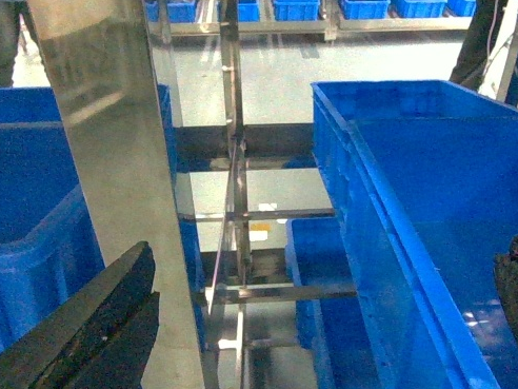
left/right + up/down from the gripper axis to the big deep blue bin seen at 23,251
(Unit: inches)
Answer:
7.6 in to the left and 5.4 in down
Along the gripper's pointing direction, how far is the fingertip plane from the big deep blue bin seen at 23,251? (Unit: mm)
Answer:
143 mm
